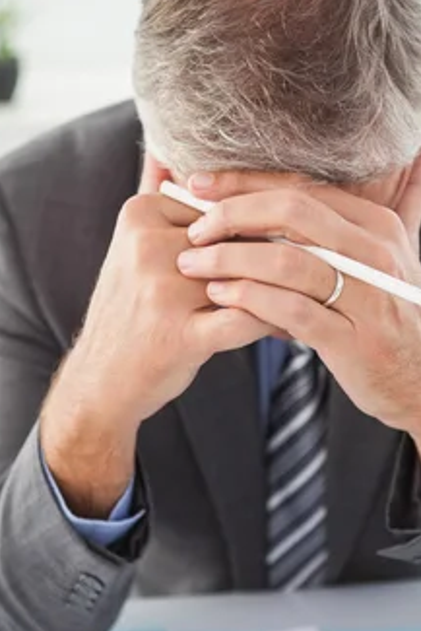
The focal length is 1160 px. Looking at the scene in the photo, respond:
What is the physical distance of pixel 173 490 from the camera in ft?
4.14

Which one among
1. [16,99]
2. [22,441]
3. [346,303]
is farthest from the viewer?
[16,99]

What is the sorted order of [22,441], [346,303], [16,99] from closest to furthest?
1. [346,303]
2. [22,441]
3. [16,99]

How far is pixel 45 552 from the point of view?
1.00 meters

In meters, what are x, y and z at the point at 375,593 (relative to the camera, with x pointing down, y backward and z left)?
(0.28, -1.13, -0.16)

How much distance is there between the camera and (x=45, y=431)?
1.02 m

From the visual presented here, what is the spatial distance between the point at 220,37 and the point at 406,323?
0.26 metres

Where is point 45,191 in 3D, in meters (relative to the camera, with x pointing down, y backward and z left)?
(-0.13, -1.25, 0.17)

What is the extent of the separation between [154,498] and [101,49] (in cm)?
175

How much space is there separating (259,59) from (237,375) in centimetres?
40

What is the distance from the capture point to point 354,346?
90 centimetres

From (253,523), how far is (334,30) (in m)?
0.56

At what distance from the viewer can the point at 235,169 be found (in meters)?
0.91

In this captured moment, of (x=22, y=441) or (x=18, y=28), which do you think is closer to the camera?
(x=22, y=441)

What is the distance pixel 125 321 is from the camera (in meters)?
0.93

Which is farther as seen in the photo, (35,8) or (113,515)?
(35,8)

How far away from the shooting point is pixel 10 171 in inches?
49.7

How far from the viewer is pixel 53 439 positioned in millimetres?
1008

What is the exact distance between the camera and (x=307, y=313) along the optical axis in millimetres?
870

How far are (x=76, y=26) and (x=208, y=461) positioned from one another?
180 cm

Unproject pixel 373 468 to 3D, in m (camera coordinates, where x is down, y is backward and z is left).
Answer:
(0.16, -1.21, -0.17)

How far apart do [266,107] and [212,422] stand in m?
0.42

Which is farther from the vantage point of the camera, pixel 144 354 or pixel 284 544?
pixel 284 544
